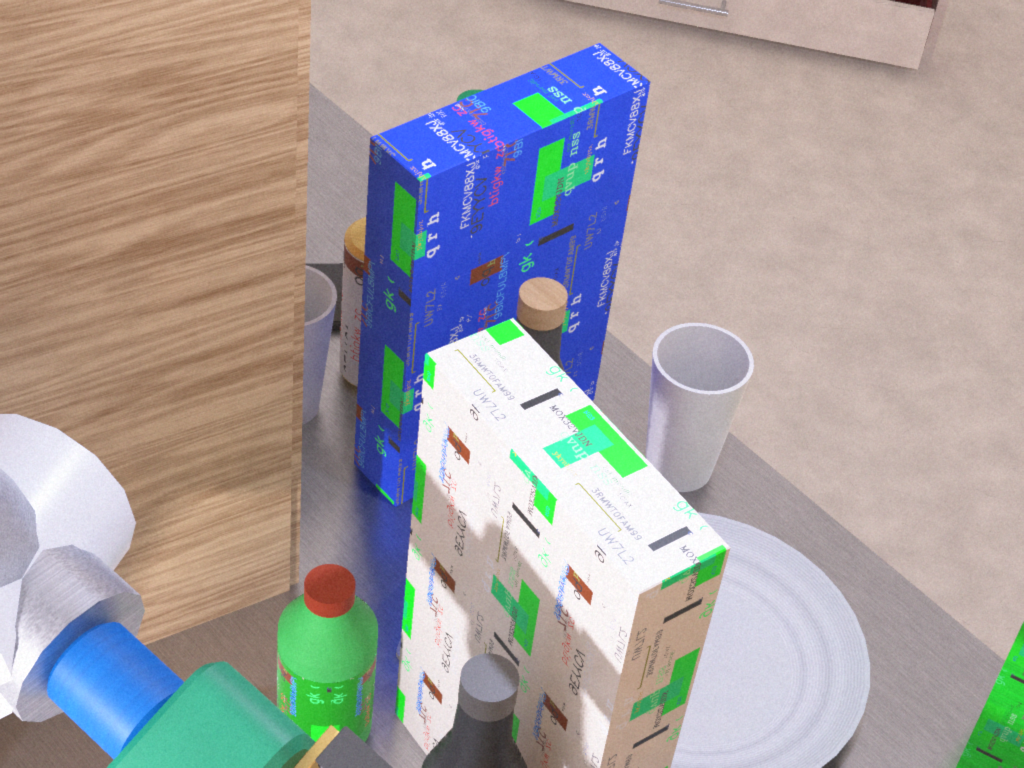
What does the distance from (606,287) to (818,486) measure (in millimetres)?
1135

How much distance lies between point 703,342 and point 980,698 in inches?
12.12

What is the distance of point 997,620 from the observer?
7.454ft

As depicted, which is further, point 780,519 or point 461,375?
point 780,519

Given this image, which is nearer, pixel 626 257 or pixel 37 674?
pixel 37 674

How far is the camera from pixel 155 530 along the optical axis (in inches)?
45.35

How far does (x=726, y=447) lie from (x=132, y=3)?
655mm

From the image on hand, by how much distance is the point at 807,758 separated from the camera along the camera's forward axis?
1.19m

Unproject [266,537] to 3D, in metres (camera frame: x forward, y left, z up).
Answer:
(1.214, 0.159, -0.099)

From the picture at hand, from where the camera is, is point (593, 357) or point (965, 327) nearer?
point (593, 357)

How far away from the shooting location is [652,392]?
131.5 cm

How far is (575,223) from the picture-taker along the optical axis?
125.6cm

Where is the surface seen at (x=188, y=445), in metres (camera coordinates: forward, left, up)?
(1.115, 0.192, -0.036)

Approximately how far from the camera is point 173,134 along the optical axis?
95.1 centimetres

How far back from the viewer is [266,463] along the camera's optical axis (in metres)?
1.16

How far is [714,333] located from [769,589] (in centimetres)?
18.3

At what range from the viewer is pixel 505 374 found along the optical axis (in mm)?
971
